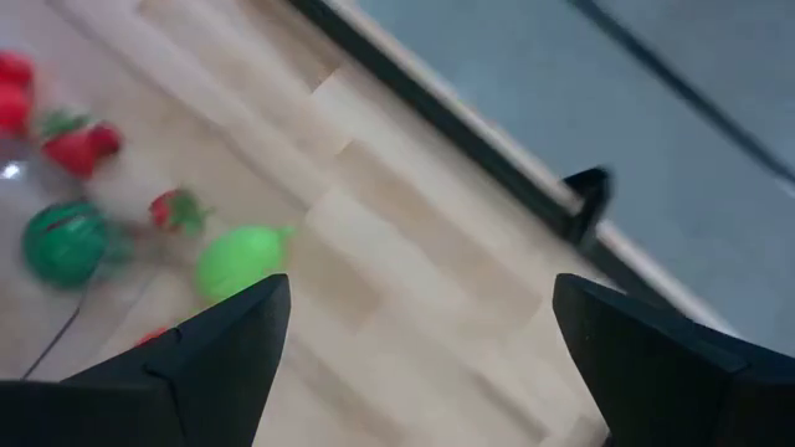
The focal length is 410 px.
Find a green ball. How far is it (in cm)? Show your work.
Position in the image: (241, 258)
Edges: (195, 282), (291, 232)
Size in pixels = sqrt((291 - 195)**2 + (282 - 232)**2) = 108 px
Actual size ~ 8.1 cm
Distance from the camera = focal length * actual size / size in pixels = 410 * 8.1 / 108 = 30.8 cm
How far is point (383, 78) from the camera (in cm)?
36.1
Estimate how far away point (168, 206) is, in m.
0.30
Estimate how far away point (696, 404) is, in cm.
6.5
